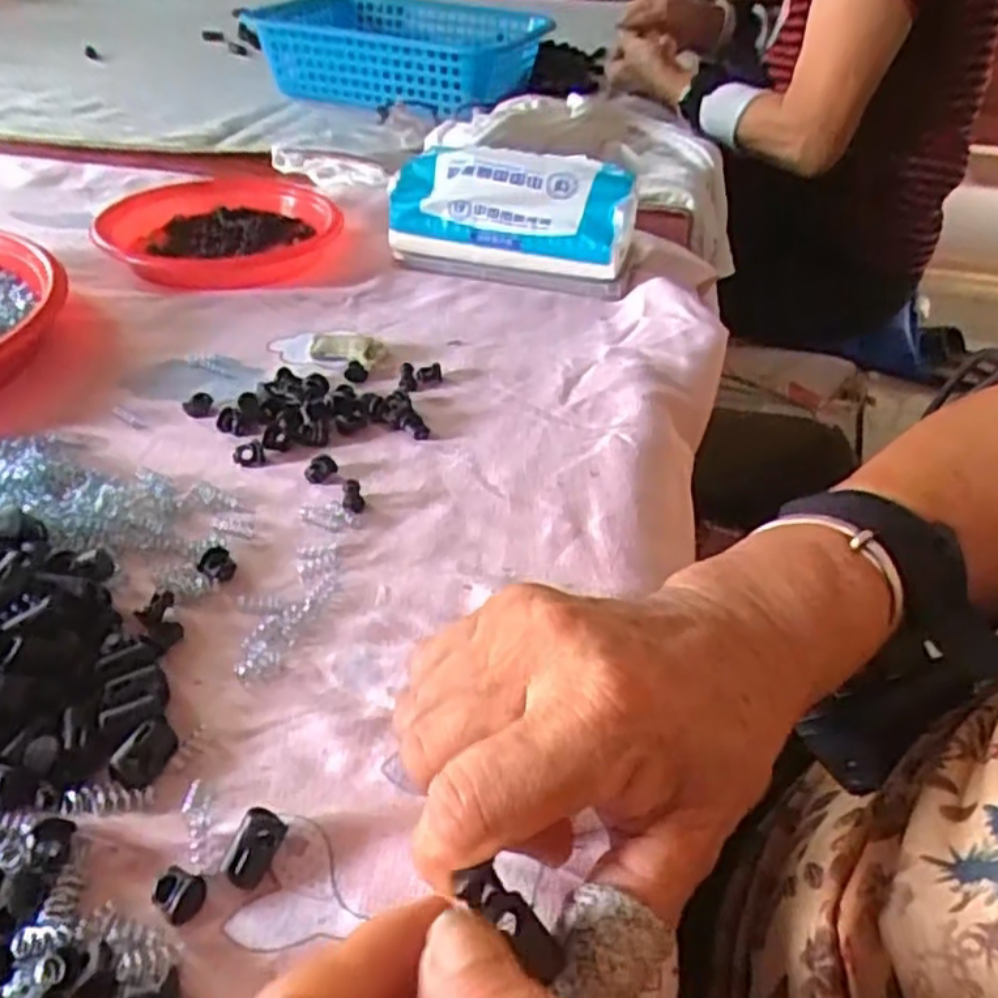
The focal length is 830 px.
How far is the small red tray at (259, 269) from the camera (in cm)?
61.9
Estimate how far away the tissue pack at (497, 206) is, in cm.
57.6
